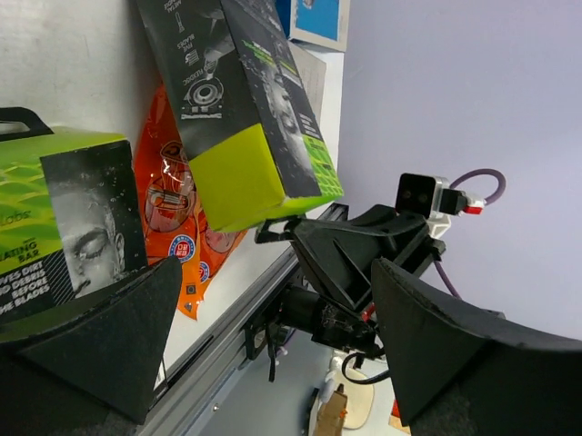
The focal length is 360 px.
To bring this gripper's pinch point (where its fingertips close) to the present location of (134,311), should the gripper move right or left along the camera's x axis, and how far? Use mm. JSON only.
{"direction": "left", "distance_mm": 40}

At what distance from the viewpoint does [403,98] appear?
2.155 ft

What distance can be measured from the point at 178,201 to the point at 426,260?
20.6 cm

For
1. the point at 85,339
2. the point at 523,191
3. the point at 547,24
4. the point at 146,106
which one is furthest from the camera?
the point at 523,191

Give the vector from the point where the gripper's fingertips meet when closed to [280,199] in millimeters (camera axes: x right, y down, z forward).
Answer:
(1, -29, 37)

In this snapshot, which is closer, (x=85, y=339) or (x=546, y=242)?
(x=85, y=339)

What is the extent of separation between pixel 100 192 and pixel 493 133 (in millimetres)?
643

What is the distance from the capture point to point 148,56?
250 millimetres

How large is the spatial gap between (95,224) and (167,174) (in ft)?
0.342

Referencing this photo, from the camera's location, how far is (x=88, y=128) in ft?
0.724

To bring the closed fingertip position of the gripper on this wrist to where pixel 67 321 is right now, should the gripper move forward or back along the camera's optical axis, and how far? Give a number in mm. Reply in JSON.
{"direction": "back", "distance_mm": 69}

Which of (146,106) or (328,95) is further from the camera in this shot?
(328,95)

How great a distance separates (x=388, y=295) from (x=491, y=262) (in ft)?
2.244

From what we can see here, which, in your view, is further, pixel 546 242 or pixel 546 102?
pixel 546 242

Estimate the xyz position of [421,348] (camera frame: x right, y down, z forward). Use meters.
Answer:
(0.035, 0.033, 0.094)

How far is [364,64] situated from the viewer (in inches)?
26.10

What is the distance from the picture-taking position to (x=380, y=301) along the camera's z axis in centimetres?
13.5

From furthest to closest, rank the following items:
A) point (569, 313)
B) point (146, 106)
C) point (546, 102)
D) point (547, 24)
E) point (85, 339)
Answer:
1. point (569, 313)
2. point (546, 102)
3. point (547, 24)
4. point (146, 106)
5. point (85, 339)

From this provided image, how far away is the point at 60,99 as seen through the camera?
202 mm

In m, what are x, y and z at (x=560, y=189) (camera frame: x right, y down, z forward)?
(0.462, -0.056, 0.602)

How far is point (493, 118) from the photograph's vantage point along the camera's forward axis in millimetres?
606

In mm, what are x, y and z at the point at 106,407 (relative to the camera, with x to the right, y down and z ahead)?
(-46, 47, 89)

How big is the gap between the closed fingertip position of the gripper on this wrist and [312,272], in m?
0.133

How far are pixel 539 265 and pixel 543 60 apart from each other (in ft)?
1.180

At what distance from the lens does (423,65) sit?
24.48 inches

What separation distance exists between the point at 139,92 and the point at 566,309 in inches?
31.56

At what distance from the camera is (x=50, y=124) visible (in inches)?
7.86
